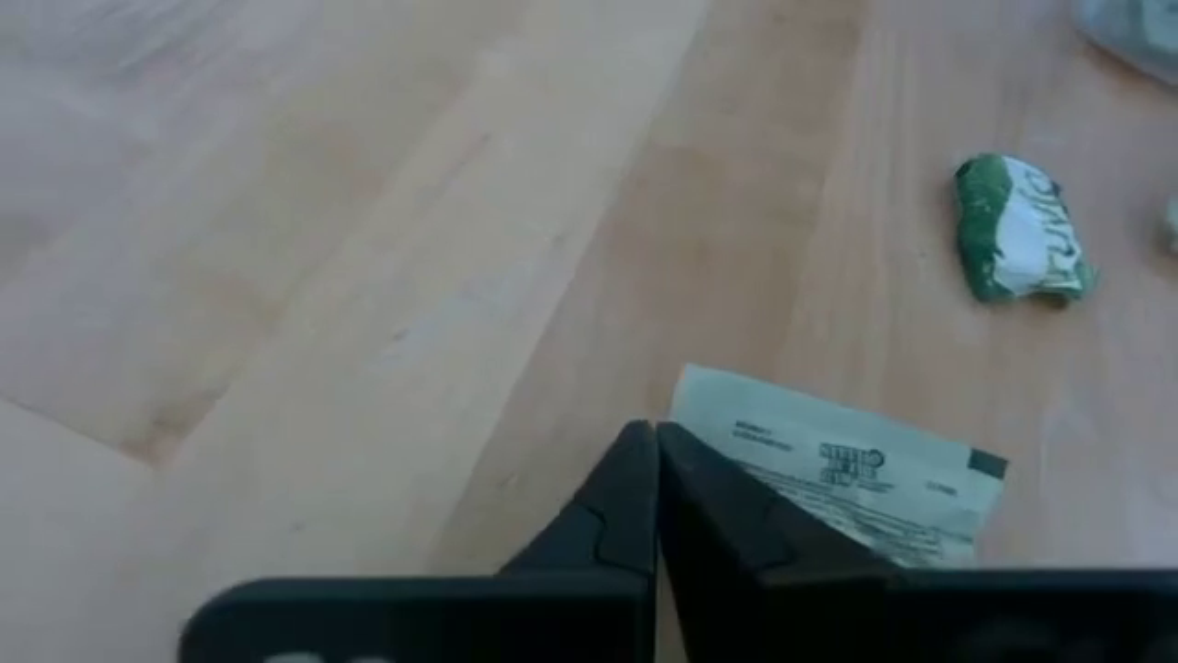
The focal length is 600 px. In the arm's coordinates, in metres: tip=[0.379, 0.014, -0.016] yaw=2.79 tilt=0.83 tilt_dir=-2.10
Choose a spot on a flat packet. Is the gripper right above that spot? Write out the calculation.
Flat packet: pixel (851, 483)
Where the gripper would land: (648, 441)
Offset right in the image ≈ 0.033 m
Offset up in the image ≈ -0.009 m
Image right, in the arm's axes = (cos(yaw), sin(yaw)) = (cos(2.79), sin(2.79)) = (-0.939, 0.344)
Image up, in the arm's axes = (-sin(yaw), cos(yaw)) = (-0.344, -0.939)
Move = offset right × image right + offset up × image up = 0.033 × (-0.939, 0.344) + (-0.009) × (-0.344, -0.939) = (-0.028, 0.020) m
New position = tip + move = (0.379, 0.014) + (-0.028, 0.020) = (0.351, 0.034) m
Length of the move = √((-0.028)² + 0.020²) = 0.034 m
Lined up (within 0.02 m)? 0.034 ≥ 0.02, so no
